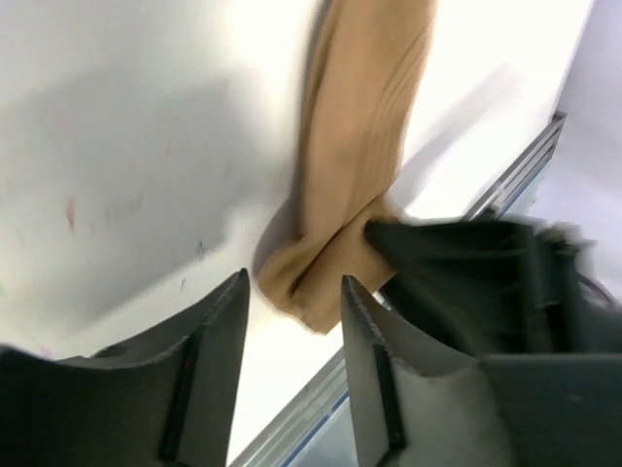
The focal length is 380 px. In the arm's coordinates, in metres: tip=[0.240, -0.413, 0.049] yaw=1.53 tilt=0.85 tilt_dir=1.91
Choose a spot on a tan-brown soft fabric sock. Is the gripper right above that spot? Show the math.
Tan-brown soft fabric sock: at (370, 51)
Spot straight below the gripper: (237, 243)
Gap right in the image ≈ 0.065 m
Gap up in the image ≈ 0.074 m
Image right, in the arm's axes = (cos(yaw), sin(yaw)) = (cos(1.53), sin(1.53)) = (0.041, 0.999)
Image up, in the arm's axes = (-sin(yaw), cos(yaw)) = (-0.999, 0.041)
Move = gap right * image right + gap up * image up = 0.065 * (0.041, 0.999) + 0.074 * (-0.999, 0.041) = (-0.071, 0.068) m
Goal = tip + move = (0.240, -0.413) + (-0.071, 0.068) = (0.169, -0.345) m
Distance to move = sqrt((-0.071)^2 + 0.068^2) = 0.098 m
Lined up (within 0.02 m)? 0.098 >= 0.02, so no
